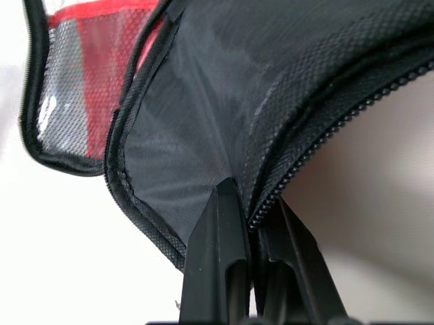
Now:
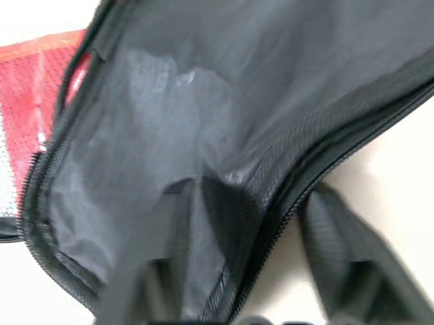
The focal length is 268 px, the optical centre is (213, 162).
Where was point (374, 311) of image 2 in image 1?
on the gripper
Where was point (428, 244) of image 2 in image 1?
out of view
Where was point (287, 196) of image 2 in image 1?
on the gripper
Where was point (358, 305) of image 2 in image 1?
on the gripper
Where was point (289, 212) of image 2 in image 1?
on the gripper
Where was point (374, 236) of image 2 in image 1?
on the gripper
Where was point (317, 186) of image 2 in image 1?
on the gripper
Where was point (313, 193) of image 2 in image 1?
on the gripper
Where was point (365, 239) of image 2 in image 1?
on the gripper
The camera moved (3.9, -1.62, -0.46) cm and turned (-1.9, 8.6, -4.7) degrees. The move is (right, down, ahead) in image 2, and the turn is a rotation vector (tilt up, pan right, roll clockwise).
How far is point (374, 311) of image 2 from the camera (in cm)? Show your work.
Same point in image 1: it moves with the camera, so can't triangulate
Estimated depth ≈ 6.2 cm
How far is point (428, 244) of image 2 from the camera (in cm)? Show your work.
Same point in image 1: out of view, so can't triangulate
Estimated depth ≈ 9.8 cm
